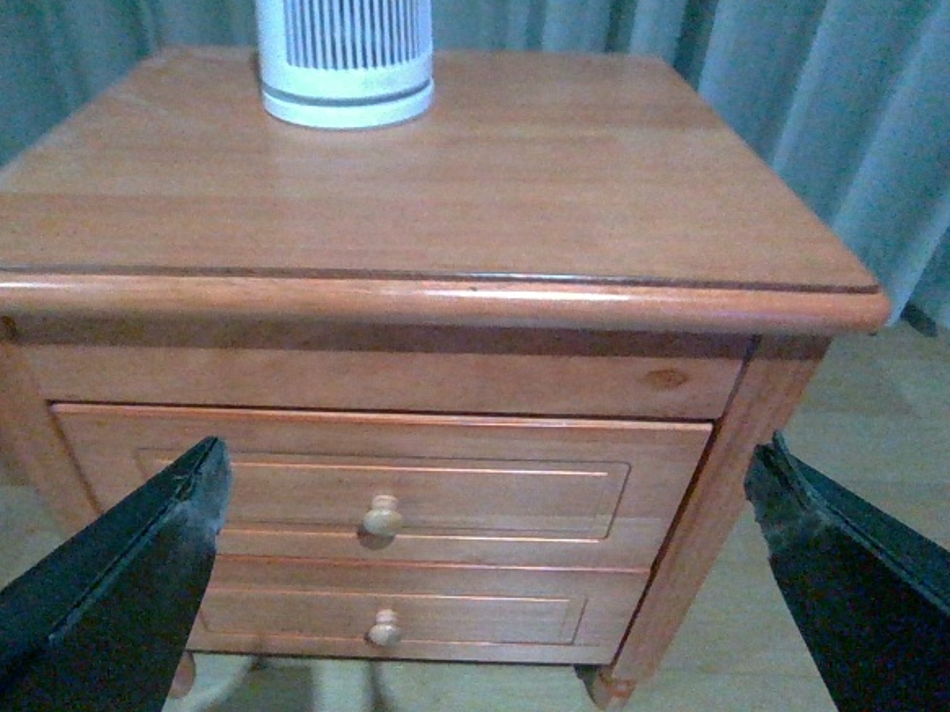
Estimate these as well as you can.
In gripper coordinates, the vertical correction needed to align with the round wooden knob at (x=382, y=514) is 224 mm down.
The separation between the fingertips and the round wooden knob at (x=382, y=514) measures 309 mm.
